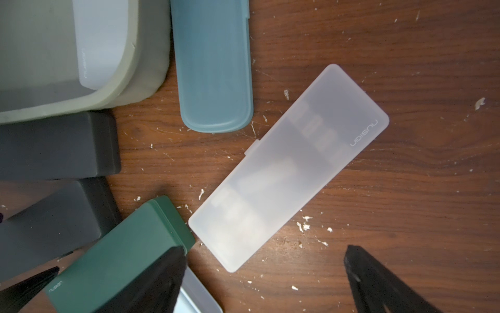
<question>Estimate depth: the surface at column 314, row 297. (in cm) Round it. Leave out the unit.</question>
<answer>19</answer>
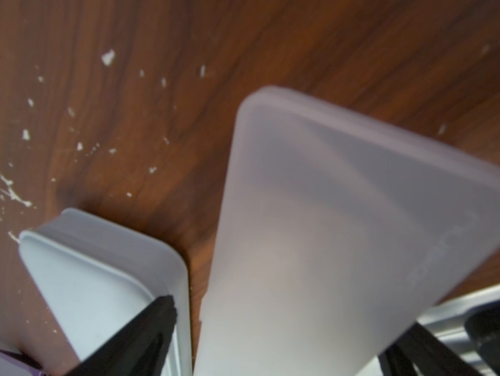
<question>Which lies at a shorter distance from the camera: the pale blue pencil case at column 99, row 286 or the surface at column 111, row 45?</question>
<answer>surface at column 111, row 45</answer>
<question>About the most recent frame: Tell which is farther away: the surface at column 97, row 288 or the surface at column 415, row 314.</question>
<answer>surface at column 97, row 288</answer>
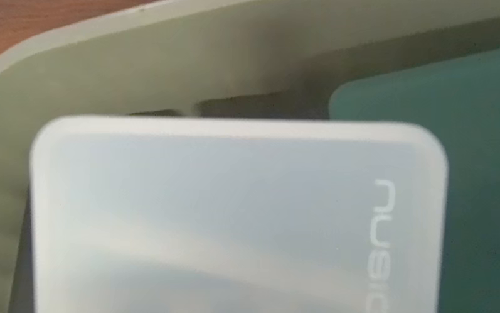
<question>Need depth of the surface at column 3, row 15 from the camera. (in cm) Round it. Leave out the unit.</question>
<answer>29</answer>
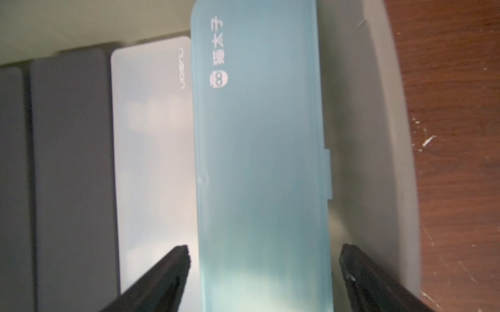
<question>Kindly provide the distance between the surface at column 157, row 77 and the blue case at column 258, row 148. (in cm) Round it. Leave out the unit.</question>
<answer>10</answer>
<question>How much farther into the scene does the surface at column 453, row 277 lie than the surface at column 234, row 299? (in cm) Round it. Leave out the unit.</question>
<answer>3</answer>
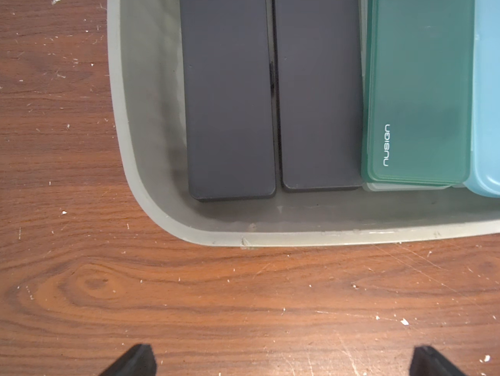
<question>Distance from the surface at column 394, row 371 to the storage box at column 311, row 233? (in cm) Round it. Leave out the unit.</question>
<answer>16</answer>
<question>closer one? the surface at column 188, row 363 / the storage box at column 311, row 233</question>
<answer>storage box at column 311, row 233</answer>
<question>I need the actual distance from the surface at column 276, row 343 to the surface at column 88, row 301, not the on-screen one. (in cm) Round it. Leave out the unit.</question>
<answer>17</answer>
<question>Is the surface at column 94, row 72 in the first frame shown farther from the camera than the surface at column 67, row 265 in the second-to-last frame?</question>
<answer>Yes</answer>
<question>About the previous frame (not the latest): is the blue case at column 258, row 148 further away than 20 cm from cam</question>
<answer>No</answer>
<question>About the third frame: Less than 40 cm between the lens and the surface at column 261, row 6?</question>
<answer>Yes</answer>
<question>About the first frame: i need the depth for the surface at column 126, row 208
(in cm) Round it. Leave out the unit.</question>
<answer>22</answer>
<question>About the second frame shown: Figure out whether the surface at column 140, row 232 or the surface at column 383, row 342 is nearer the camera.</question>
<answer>surface at column 383, row 342</answer>
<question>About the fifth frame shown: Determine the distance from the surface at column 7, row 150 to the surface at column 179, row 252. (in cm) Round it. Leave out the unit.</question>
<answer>18</answer>
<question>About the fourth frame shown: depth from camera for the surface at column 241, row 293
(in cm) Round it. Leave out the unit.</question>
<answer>10</answer>
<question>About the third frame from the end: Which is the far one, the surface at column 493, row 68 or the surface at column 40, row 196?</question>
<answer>surface at column 493, row 68</answer>
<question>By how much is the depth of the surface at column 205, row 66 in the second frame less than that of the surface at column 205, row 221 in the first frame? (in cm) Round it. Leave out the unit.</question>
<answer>10</answer>
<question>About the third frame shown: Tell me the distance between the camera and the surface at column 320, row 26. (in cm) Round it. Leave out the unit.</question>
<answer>16</answer>
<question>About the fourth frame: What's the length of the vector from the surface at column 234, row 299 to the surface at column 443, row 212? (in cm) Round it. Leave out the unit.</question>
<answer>15</answer>
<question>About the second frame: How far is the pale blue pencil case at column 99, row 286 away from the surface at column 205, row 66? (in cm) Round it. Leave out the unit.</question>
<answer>11</answer>
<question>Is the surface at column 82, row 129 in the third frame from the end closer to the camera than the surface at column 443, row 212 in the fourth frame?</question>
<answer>Yes</answer>
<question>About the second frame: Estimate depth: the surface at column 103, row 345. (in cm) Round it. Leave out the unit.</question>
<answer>7</answer>
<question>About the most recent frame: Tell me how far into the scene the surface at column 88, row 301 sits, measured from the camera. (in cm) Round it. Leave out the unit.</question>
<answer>24</answer>
